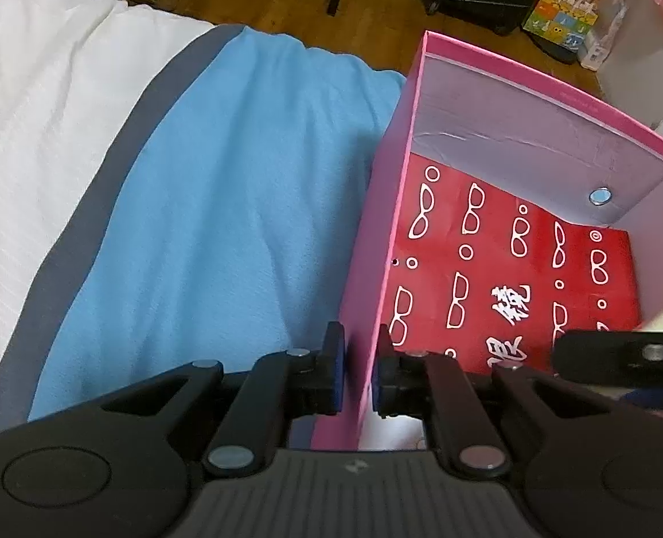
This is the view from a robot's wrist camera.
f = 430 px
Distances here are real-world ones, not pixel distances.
Input: Tell me the distance between point <247, 307> and point <316, 272>. Round it.
Output: 2in
Input: Is point <80, 273> at a shallower depth than point <311, 242>?
Output: yes
Input: Pick the farther one: point <321, 332> or point <490, 449>.
Output: point <321, 332>
